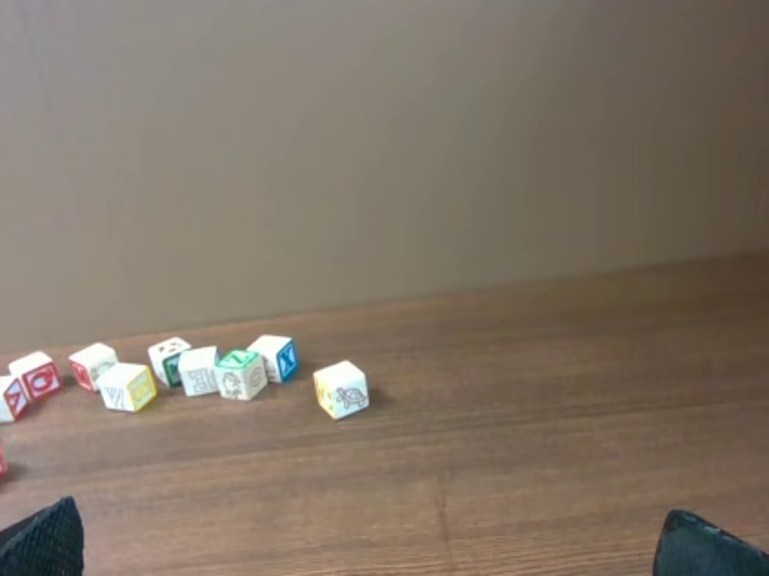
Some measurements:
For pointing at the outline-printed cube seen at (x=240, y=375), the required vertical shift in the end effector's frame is down.
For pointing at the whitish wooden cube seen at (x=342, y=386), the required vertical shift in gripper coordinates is down.
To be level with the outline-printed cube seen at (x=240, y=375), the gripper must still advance 0.35 m.
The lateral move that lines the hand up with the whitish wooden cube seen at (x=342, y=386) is 0.02 m to the left.
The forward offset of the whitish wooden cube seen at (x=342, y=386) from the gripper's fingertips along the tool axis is 0.31 m.
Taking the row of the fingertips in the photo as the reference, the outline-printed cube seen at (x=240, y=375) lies above it.
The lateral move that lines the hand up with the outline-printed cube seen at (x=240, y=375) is 0.11 m to the left.
